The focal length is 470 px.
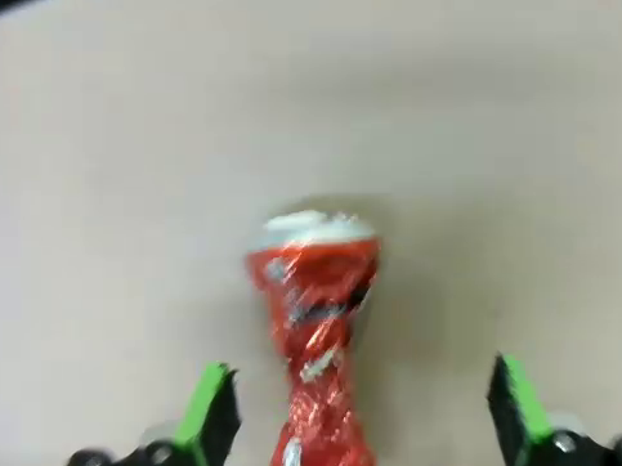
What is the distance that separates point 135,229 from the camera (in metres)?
0.210

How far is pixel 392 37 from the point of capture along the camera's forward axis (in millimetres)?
194

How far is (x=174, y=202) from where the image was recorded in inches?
8.17

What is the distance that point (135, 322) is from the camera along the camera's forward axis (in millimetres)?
215

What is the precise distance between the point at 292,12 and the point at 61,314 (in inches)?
7.37

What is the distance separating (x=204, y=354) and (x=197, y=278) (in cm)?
3.7

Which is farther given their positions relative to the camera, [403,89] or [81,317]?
[81,317]

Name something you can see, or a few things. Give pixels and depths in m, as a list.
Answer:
- red can [318, 367]: 0.160 m
- table [94, 186]: 0.209 m

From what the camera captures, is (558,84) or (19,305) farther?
(19,305)

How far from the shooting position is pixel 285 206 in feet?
0.670

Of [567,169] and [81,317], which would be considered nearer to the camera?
[567,169]

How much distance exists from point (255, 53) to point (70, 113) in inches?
3.82

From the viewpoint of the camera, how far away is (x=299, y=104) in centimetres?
20.0

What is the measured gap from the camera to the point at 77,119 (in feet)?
0.676

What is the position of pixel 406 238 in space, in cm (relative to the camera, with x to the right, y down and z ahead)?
(4.2, 0.2, 20.3)

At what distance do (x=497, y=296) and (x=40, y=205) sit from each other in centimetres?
23.0

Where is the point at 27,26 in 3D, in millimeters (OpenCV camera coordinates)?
(-155, -111, 203)

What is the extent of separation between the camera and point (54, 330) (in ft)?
0.718
